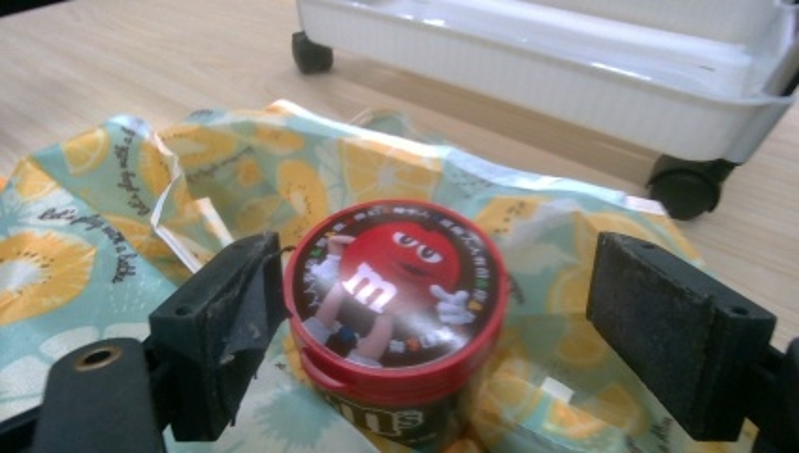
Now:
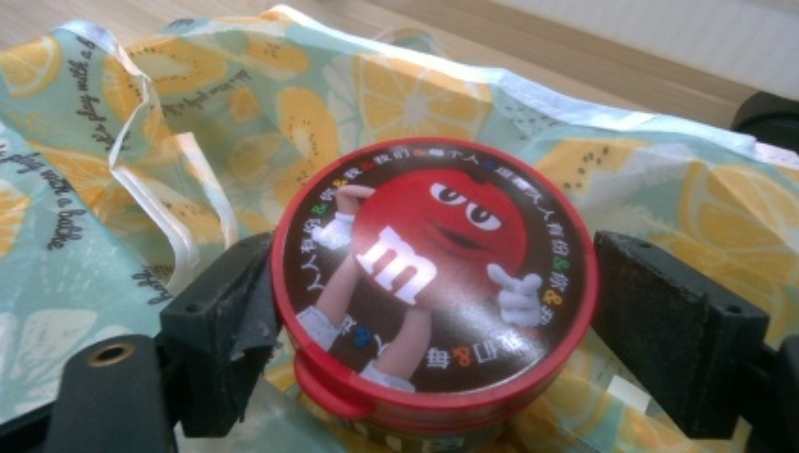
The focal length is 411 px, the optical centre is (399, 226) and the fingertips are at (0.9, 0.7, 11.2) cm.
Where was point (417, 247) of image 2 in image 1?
[383, 275]
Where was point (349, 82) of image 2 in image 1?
[335, 157]
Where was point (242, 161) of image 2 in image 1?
[247, 219]
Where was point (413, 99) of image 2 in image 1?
[384, 170]
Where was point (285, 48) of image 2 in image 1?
[285, 133]
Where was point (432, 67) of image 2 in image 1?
[397, 146]
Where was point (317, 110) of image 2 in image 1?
[310, 178]
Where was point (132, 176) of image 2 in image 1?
[169, 232]
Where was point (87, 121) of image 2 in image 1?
[125, 192]
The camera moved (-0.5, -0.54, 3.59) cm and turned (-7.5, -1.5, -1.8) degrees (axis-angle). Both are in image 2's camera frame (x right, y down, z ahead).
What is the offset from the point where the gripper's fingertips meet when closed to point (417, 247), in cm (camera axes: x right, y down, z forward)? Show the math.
Match in image 1: (383, 275)
Lens distortion: small
Corrected for the turn = (383, 275) rotated by (7.5, 1.5, 1.8) degrees = (393, 221)
Parallax in y = 221 - 247 = -26 px
Pixels from centre = 221 - 226 = -5 px
Depth = (focal length * move down - pixels from centre * move ahead) / parallax = (411 * (-0.54) - (-5) * 3.59) / (-26) = (-221.94 - (-17.95)) / (-26) = -203.99 / (-26) = 7.8 cm
Right of the camera = (x - centre x) * depth / focal length = (417 - 399) * 7.8 / 411 = 0.3 cm
Down from the camera = (y - centre y) * depth / focal length = (247 - 226) * 7.8 / 411 = 0.4 cm
Offset = (right, down, depth) - fingertips = (0.3, 0.4, 7.8) - (0.9, 0.7, 11.2) = (-0.6, -0.3, -3.4) cm
Between the fingers? maybe
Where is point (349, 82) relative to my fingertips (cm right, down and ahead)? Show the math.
Match in image 1: (335, 157)
Lens distortion: small
Corrected for the turn = (335, 157) rotated by (7.5, 1.5, 1.8) degrees = (347, 99)
Parallax in y = 99 - 82 = 17 px
Pixels from centre = 99 - 226 = -127 px
Depth = (focal length * move down - pixels from centre * move ahead) / parallax = (411 * (-0.54) - (-127) * 3.59) / 17 = (-221.94 - (-455.93)) / 17 = 233.99 / 17 = 13.8 cm
Right of the camera = (x - centre x) * depth / focal length = (349 - 399) * 13.8 / 411 = -1.7 cm
Down from the camera = (y - centre y) * depth / focal length = (82 - 226) * 13.8 / 411 = -4.8 cm
Offset = (right, down, depth) - fingertips = (-1.7, -4.8, 13.8) - (0.9, 0.7, 11.2) = (-2.6, -5.5, 2.6) cm
Between the fingers? no
